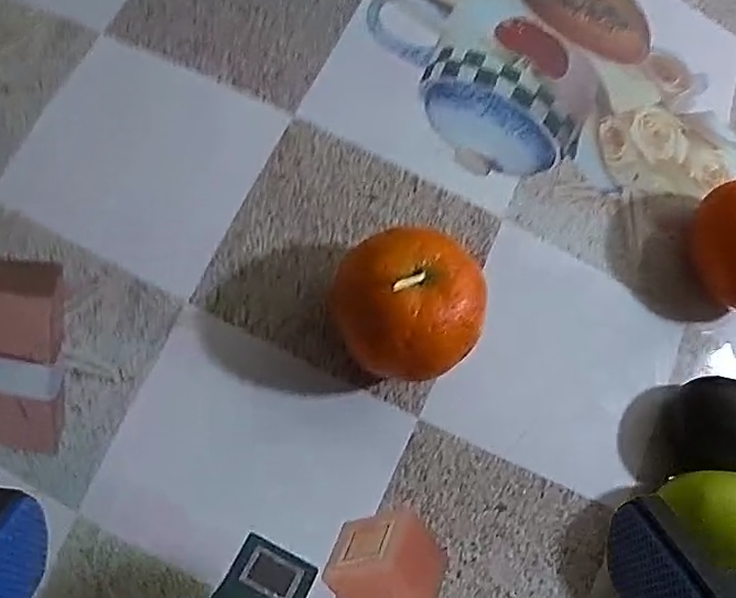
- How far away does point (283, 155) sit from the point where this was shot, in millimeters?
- 184 mm
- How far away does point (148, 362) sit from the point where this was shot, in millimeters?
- 164 mm
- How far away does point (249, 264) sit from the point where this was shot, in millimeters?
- 175 mm
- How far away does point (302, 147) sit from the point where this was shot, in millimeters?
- 186 mm
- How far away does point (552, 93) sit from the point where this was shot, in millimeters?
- 202 mm
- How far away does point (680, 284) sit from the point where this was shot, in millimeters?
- 195 mm
